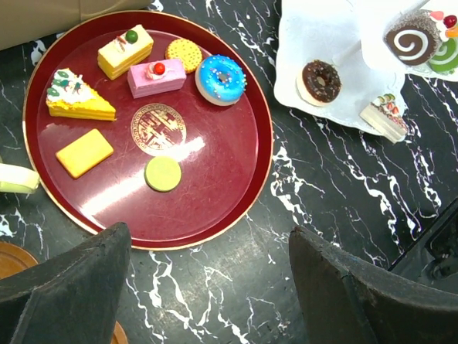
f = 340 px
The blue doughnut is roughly 7 centimetres across.
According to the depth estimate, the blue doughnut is 44 centimetres from the camera.
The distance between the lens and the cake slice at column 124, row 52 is 39 centimetres.
